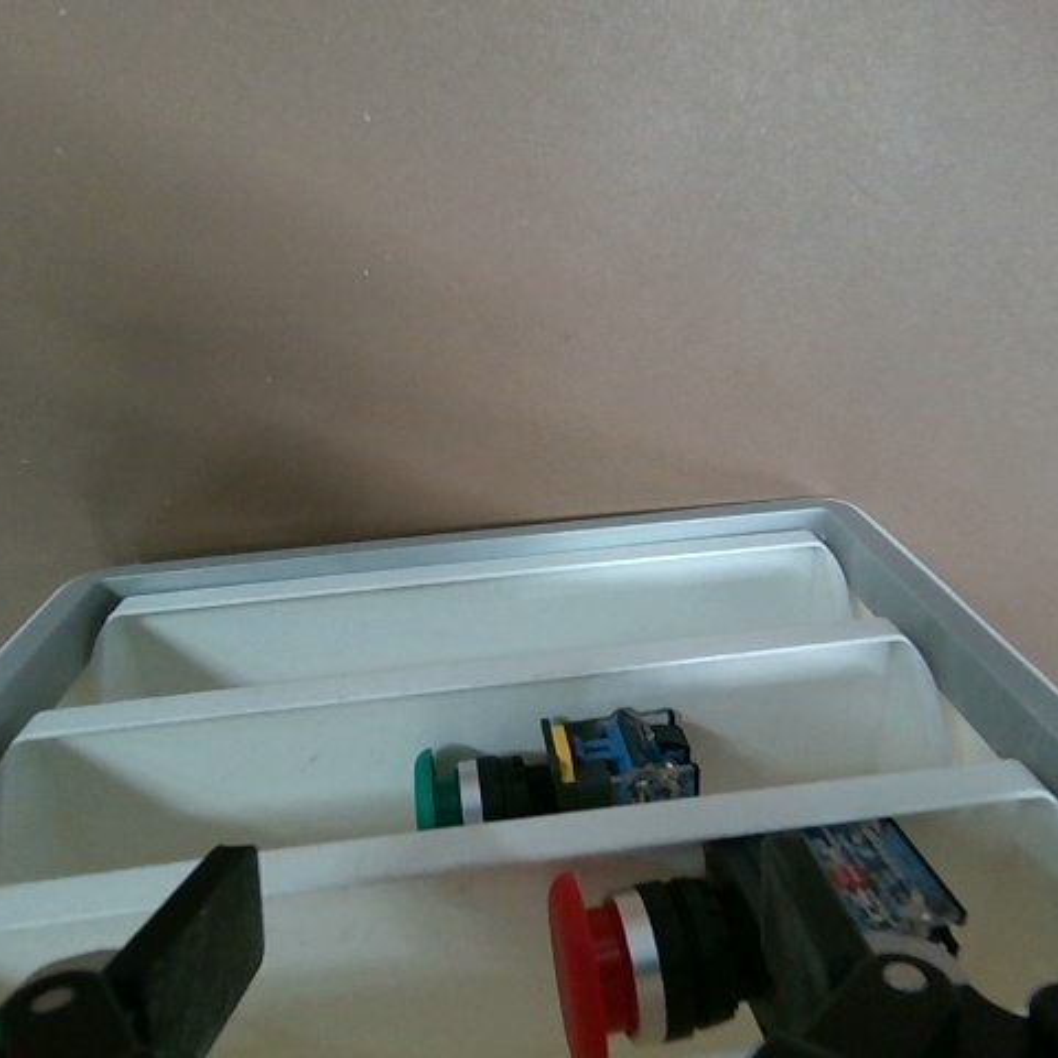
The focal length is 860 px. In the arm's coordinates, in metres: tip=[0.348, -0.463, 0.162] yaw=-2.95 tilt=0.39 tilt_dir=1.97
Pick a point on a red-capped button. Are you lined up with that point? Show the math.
Red-capped button: pixel (622, 957)
Going straight down, the gripper lands at: (503, 502)
Gap right in the image ≈ 0.018 m
Gap up in the image ≈ -0.017 m
Image right, in the arm's axes = (cos(yaw), sin(yaw)) = (cos(-2.95), sin(-2.95)) = (-0.982, -0.190)
Image up, in the arm's axes = (-sin(yaw), cos(yaw)) = (0.190, -0.982)
Move = gap right * image right + gap up * image up = 0.018 * (-0.982, -0.190) + (-0.017) * (0.190, -0.982) = (-0.021, 0.013) m
New position = tip + move = (0.348, -0.463) + (-0.021, 0.013) = (0.327, -0.450) m
Length of the move = sqrt((-0.021)^2 + 0.013^2) = 0.025 m
Lined up (within 0.02 m)? 0.025 >= 0.02, so no
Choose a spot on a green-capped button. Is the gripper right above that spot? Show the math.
Green-capped button: pixel (488, 785)
Going straight down, the gripper lands at: (503, 502)
Gap right in the image ≈ -0.008 m
Gap up in the image ≈ -0.029 m
Image right, in the arm's axes = (cos(yaw), sin(yaw)) = (cos(-2.95), sin(-2.95)) = (-0.982, -0.190)
Image up, in the arm's axes = (-sin(yaw), cos(yaw)) = (0.190, -0.982)
Move = gap right * image right + gap up * image up = -0.008 * (-0.982, -0.190) + (-0.029) * (0.190, -0.982) = (0.002, 0.030) m
New position = tip + move = (0.348, -0.463) + (0.002, 0.030) = (0.350, -0.433) m
Length of the move = sqrt(0.002^2 + 0.030^2) = 0.030 m
Lined up (within 0.02 m)? 0.030 >= 0.02, so no
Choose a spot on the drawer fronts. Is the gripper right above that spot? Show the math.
Drawer fronts: pixel (519, 838)
Going straight down, the gripper lands at: (503, 502)
Gap right in the image ≈ 0.000 m
Gap up in the image ≈ -0.010 m
Image right, in the arm's axes = (cos(yaw), sin(yaw)) = (cos(-2.95), sin(-2.95)) = (-0.982, -0.190)
Image up, in the arm's axes = (-sin(yaw), cos(yaw)) = (0.190, -0.982)
Move = gap right * image right + gap up * image up = 0.000 * (-0.982, -0.190) + (-0.010) * (0.190, -0.982) = (-0.002, 0.010) m
New position = tip + move = (0.348, -0.463) + (-0.002, 0.010) = (0.346, -0.453) m
Length of the move = sqrt((-0.002)^2 + 0.010^2) = 0.010 m
Lined up (within 0.02 m)? 0.010 < 0.02, so yes
